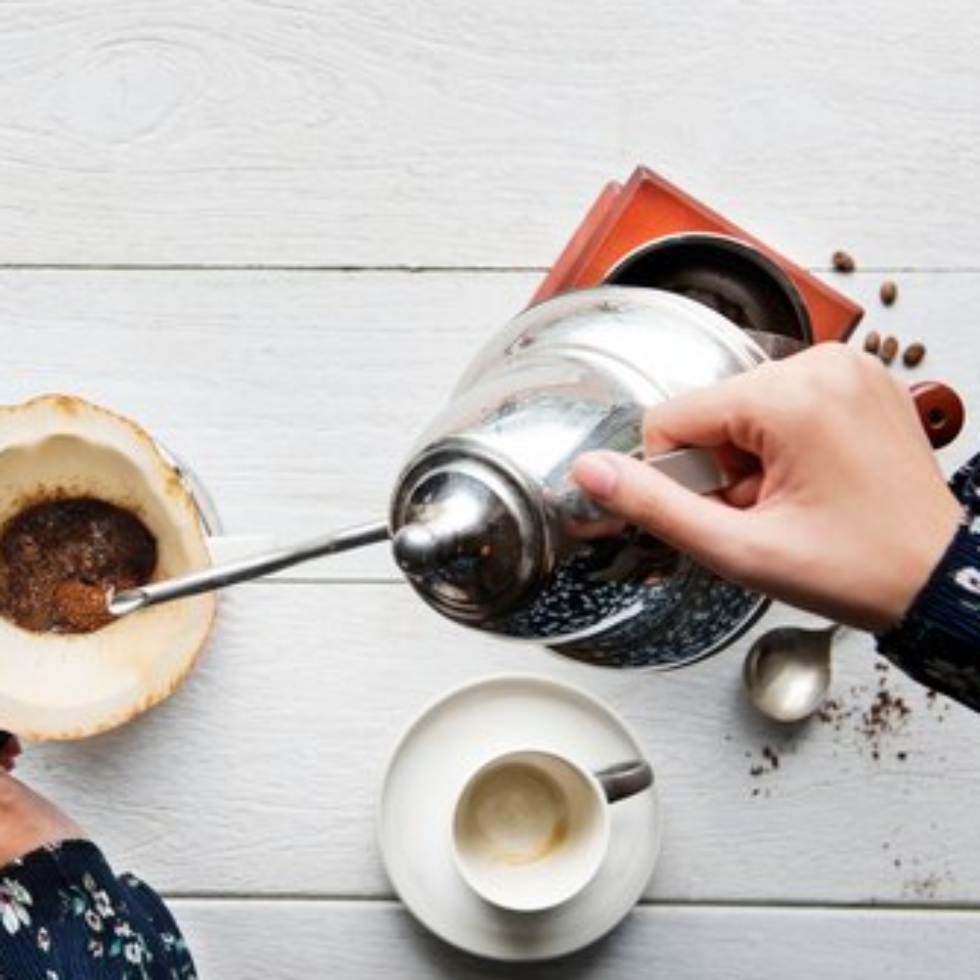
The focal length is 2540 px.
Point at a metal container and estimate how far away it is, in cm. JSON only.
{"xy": [532, 506], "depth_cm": 88.1}
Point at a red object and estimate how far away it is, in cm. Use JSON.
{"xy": [670, 218], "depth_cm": 109.3}
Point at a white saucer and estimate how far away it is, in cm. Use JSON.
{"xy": [441, 781], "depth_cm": 112.8}
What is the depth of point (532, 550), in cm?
88.2
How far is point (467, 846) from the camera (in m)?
1.11
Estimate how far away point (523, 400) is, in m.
0.91
